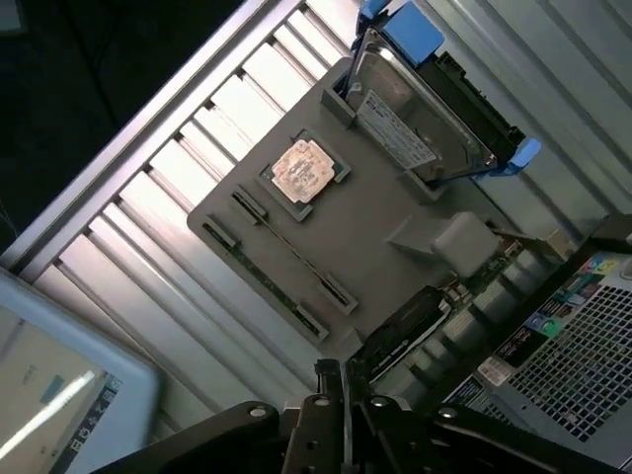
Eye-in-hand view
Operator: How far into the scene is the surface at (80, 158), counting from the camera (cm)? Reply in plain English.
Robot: Relative to the camera, the surface at (80, 158) sits at a depth of 112.0 cm.
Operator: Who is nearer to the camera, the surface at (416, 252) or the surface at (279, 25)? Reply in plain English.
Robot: When the surface at (416, 252) and the surface at (279, 25) are compared by distance to the camera, the closer is the surface at (416, 252).
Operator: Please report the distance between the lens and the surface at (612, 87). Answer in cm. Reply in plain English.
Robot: The image puts the surface at (612, 87) at a depth of 35.5 cm.
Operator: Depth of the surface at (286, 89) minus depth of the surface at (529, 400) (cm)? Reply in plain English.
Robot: Measured from the camera, the surface at (286, 89) sits behind the surface at (529, 400) by 6.5 cm.
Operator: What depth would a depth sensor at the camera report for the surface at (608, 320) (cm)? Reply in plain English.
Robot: The distance from the camera to the surface at (608, 320) is 28.5 cm.
